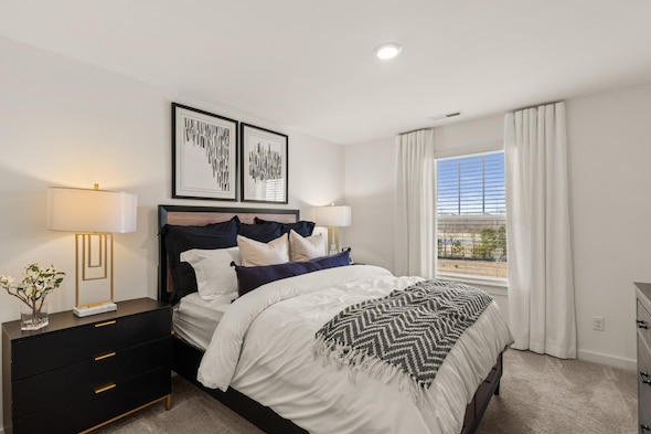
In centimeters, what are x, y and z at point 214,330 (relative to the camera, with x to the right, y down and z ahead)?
(-74, 76, 211)

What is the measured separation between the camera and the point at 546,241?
3184 millimetres

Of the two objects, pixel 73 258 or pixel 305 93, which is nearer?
pixel 73 258

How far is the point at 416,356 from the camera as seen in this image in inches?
53.0

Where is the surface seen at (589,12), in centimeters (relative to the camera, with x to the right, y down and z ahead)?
(148, -114, 184)

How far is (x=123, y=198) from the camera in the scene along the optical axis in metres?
2.05

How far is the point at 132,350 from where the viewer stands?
2016 mm

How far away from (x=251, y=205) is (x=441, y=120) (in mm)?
2371

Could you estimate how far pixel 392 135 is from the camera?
4.31 metres

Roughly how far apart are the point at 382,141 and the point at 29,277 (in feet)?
12.8

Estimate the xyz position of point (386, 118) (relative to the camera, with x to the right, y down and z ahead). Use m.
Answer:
(0.68, -1.10, 3.63)

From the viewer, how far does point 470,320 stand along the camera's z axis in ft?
6.11

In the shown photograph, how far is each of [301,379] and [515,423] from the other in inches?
60.9

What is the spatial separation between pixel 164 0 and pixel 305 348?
1939 millimetres

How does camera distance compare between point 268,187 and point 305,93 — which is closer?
point 305,93

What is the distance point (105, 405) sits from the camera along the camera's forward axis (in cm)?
189

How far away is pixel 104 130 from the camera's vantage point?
2368mm

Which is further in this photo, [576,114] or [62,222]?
[576,114]

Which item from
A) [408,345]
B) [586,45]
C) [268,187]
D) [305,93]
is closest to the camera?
[408,345]

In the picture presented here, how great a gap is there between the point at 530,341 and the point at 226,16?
3.84 meters

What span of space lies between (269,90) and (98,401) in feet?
8.36

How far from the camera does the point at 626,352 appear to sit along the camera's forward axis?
9.51 feet

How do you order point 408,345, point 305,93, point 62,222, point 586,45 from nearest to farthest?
point 408,345
point 62,222
point 586,45
point 305,93
